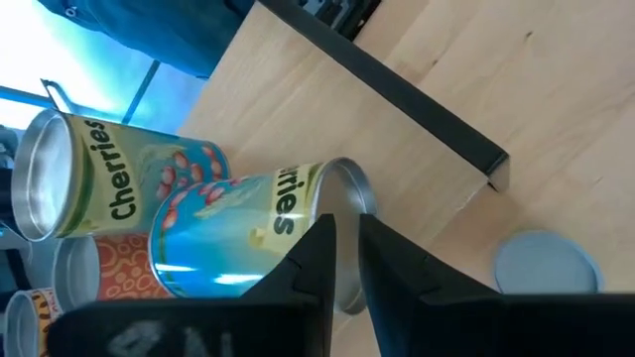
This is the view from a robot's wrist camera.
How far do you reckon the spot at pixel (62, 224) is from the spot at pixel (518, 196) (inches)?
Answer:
about 12.1in
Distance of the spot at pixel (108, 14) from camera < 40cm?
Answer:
no
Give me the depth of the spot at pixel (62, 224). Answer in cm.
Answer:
about 15.2cm
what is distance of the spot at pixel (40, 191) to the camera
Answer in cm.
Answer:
about 16.8cm
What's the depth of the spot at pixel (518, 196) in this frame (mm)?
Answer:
about 262mm
